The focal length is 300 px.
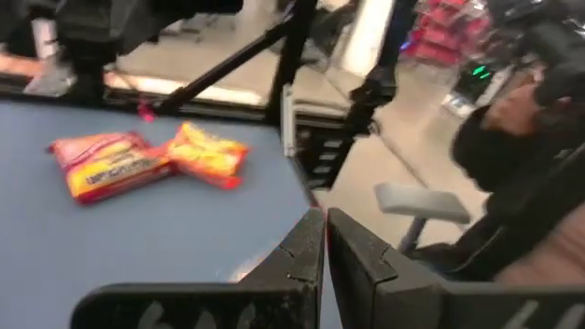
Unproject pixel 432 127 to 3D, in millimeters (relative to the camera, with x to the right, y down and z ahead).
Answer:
(1735, -462, 3715)

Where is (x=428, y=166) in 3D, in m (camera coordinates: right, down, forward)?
(1.275, 0.018, 2.804)

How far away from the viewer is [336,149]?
78.4 centimetres

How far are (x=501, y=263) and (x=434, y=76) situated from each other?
202.76 inches

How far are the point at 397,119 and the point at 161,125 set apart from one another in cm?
336.7

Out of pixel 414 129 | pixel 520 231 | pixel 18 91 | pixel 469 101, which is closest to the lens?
pixel 18 91

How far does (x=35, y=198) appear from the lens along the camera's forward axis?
36.7 cm

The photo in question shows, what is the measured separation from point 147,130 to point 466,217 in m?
0.688

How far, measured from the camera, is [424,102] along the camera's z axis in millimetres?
4494

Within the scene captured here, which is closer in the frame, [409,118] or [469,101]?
[409,118]

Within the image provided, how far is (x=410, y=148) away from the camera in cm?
298.4

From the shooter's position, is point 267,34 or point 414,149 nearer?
point 267,34

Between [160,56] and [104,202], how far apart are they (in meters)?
2.903

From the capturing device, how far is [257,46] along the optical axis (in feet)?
1.898

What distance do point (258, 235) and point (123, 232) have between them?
0.167 m

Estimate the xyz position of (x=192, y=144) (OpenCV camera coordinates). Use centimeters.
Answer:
(-16.0, -3.1, 48.8)

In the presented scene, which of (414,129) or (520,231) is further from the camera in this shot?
(414,129)

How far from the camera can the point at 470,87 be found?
4465mm

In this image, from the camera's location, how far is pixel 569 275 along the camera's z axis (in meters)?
0.526

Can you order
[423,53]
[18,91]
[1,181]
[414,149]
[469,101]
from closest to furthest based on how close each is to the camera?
[1,181] < [18,91] < [414,149] < [469,101] < [423,53]

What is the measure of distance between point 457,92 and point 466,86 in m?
0.153

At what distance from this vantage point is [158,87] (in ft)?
2.123

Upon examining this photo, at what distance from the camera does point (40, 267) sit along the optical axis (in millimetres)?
305
